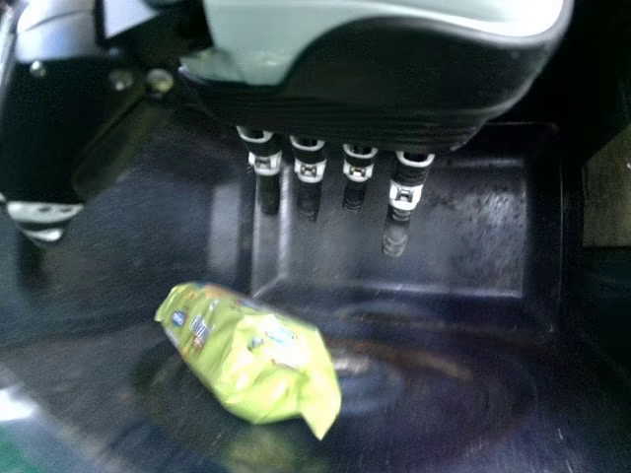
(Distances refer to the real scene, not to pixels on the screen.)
Operator: So how far is the spot at 168,194 from the spot at 579,221?
Robot: The distance is about 325 mm.
Operator: The spot at 575,222 nearer to the lens than the spot at 137,394?
Robot: No
Operator: Determine the distance from the spot at 278,253 to the spot at 575,222.
Robot: Somewhere around 292 mm.
Operator: If you stretched a string from the spot at 137,394 straight to the spot at 163,231, how long would it be?
Robot: Around 174 mm.
Operator: Say how much deeper the spot at 278,253 sits than the spot at 579,221.
Robot: Roughly 163 mm farther from the camera.
Operator: What distance is the spot at 417,298 from the camera at?
Robot: 346 mm from the camera.
Operator: Tell me the distance between the camera and the spot at 163,231.
Robot: Roughly 286 mm from the viewpoint.
Operator: Distance of the spot at 168,194 from camera < 500 mm?
Robot: Yes
